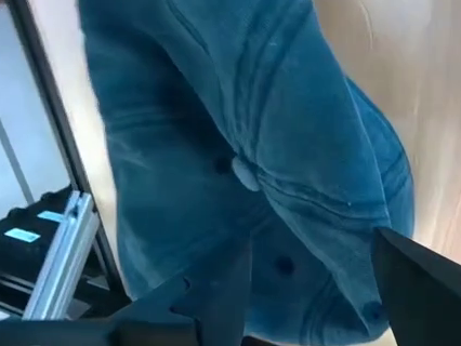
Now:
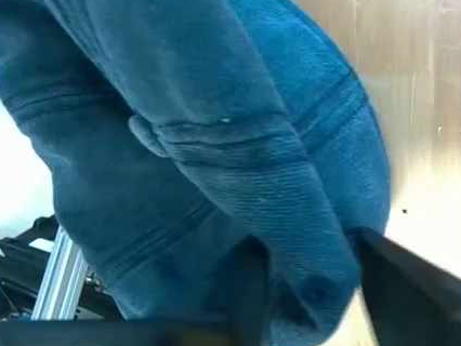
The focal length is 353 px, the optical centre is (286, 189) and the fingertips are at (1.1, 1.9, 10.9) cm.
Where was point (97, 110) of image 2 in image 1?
[174, 129]
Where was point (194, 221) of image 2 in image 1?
[245, 230]
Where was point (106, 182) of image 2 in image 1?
[175, 187]
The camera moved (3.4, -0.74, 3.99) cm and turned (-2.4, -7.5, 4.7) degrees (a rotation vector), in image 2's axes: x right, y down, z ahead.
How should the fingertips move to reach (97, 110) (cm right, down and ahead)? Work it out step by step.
In image 1: (174, 129)
Lens distortion: small
Corrected for the turn = (174, 129) rotated by (2.4, 7.5, -4.7) degrees = (217, 123)
Parallax in x = 217 - 97 = 120 px
Pixels from centre = 217 - 286 = -69 px
Depth = (focal length * move right - pixels from centre * move ahead) / parallax = (353 * 3.4 - (-69) * 3.99) / 120 = (1200.2 - (-275.31)) / 120 = 1475.51 / 120 = 12.3 cm
Right of the camera = (x - centre x) * depth / focal length = (97 - 286) * 12.3 / 353 = -6.6 cm
Down from the camera = (y - centre y) * depth / focal length = (110 - 189) * 12.3 / 353 = -2.8 cm
From the fingertips = (right, down, depth) - fingertips = (-6.6, -2.8, 12.3) - (1.1, 1.9, 10.9) = (-7.7, -4.7, 1.4) cm
Would closing now pinch that exact spot? no
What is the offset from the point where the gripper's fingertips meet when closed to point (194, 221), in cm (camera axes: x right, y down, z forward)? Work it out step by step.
In image 1: (245, 230)
Lens distortion: small
Corrected for the turn = (245, 230) rotated by (2.4, 7.5, -4.7) degrees = (294, 216)
Parallax in x = 294 - 194 = 100 px
Pixels from centre = 294 - 286 = 8 px
Depth = (focal length * move right - pixels from centre * move ahead) / parallax = (353 * 3.4 - 8 * 3.99) / 100 = (1200.2 - 31.92) / 100 = 1168.28 / 100 = 11.7 cm
Right of the camera = (x - centre x) * depth / focal length = (194 - 286) * 11.7 / 353 = -3.0 cm
Down from the camera = (y - centre y) * depth / focal length = (221 - 189) * 11.7 / 353 = 1.1 cm
From the fingertips = (right, down, depth) - fingertips = (-3.0, 1.1, 11.7) - (1.1, 1.9, 10.9) = (-4.1, -0.8, 0.8) cm
Would closing now pinch that exact spot? maybe
